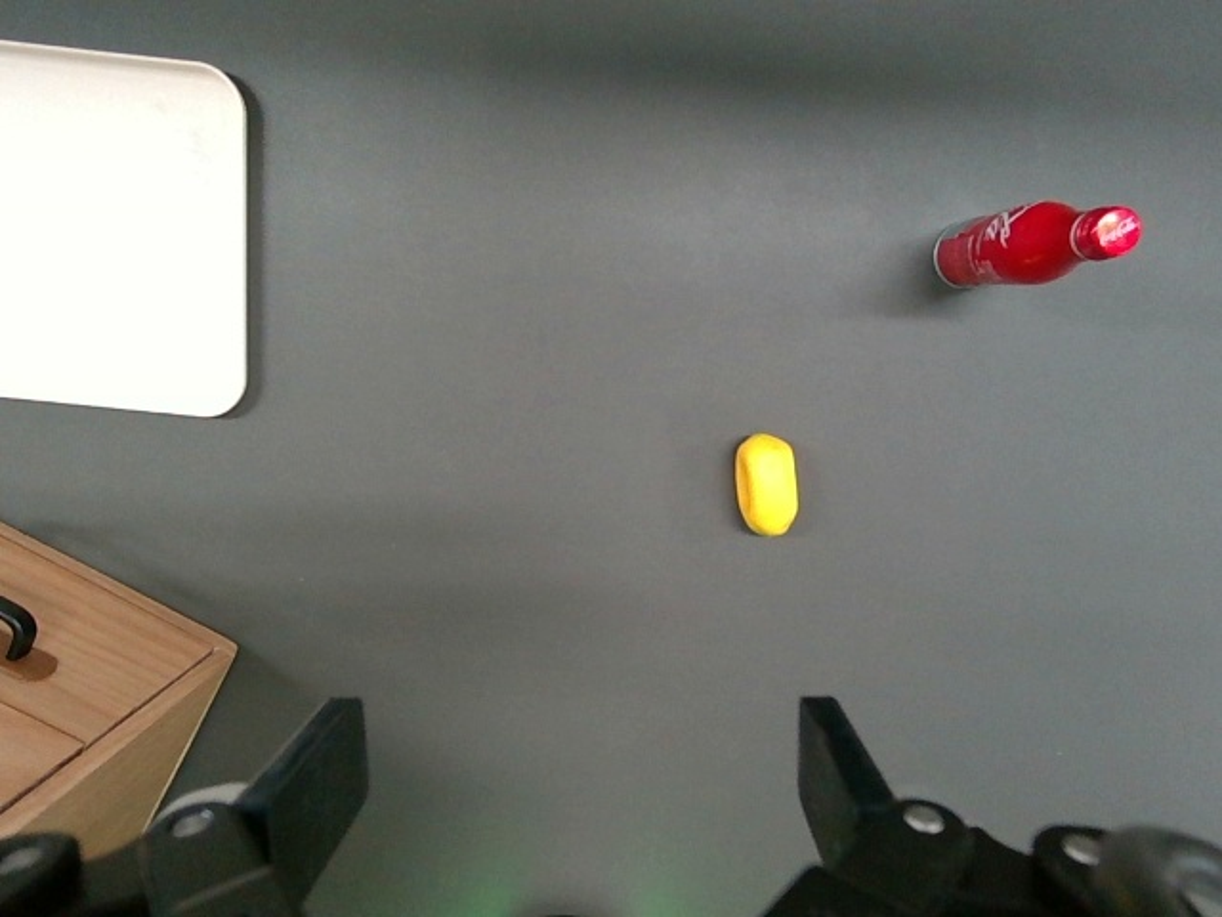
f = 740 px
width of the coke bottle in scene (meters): 0.049
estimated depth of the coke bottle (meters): 0.447
